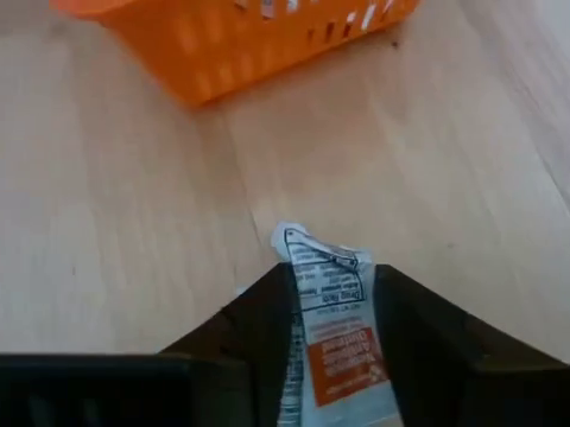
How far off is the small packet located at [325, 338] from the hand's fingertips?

Estimated at 16 millimeters.

